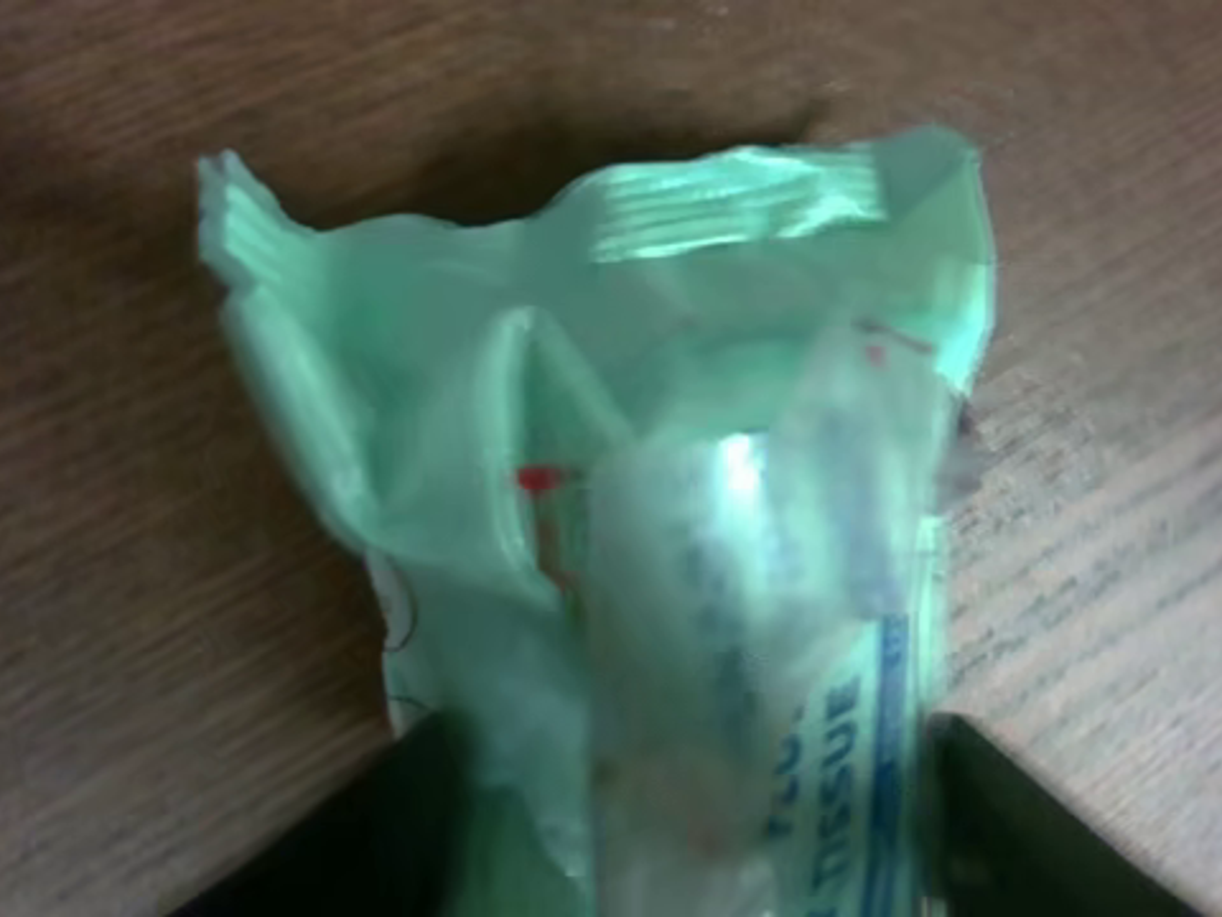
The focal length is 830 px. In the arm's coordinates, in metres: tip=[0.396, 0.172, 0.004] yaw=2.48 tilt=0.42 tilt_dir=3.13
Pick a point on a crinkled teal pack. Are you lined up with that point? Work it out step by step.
Crinkled teal pack: pixel (464, 355)
Going straight down, the gripper lands at: (678, 758)
Gap right in the image ~ -0.022 m
Gap up in the image ~ 0.046 m
Image right, in the arm's axes = (cos(yaw), sin(yaw)) = (cos(2.48), sin(2.48)) = (-0.789, 0.614)
Image up, in the arm's axes = (-sin(yaw), cos(yaw)) = (-0.614, -0.789)
Move = gap right * image right + gap up * image up = -0.022 * (-0.789, 0.614) + 0.046 * (-0.614, -0.789) = (-0.011, -0.050) m
Target = tip + move = (0.396, 0.172) + (-0.011, -0.050) = (0.385, 0.122) m
Distance to move = sqrt((-0.011)**2 + (-0.050)**2) = 0.051 m
Lined up (within 0.02 m)? 0.051 >= 0.02, so no
